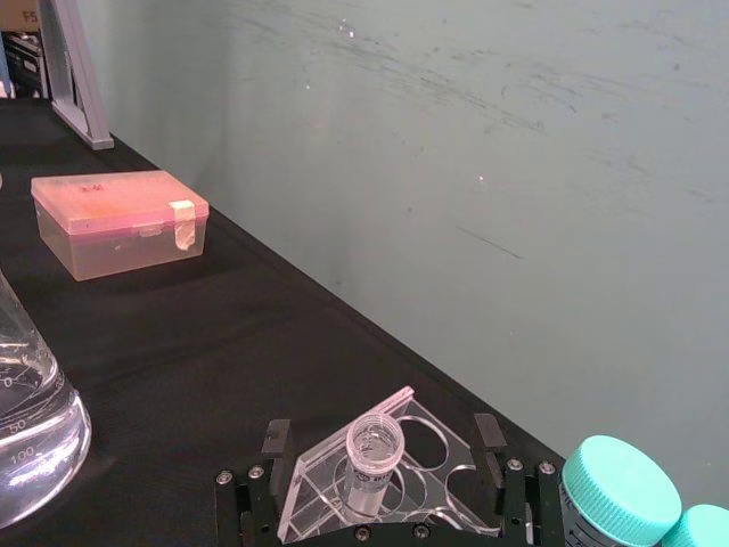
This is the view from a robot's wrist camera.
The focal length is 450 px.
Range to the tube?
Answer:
14.3cm.
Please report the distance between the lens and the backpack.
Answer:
Backpack not visible.
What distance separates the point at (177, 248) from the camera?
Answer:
40.0cm.
